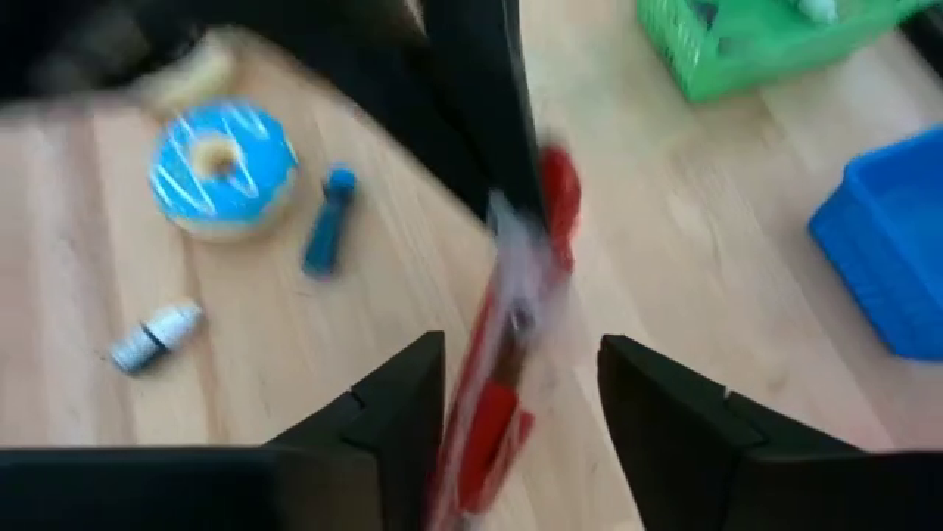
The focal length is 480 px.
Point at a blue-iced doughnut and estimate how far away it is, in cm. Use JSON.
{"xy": [224, 167], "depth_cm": 27.5}
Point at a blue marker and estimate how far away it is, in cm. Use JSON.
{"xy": [318, 264], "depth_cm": 26.6}
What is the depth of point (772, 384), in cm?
25.4
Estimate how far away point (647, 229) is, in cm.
28.2
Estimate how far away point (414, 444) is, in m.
0.076
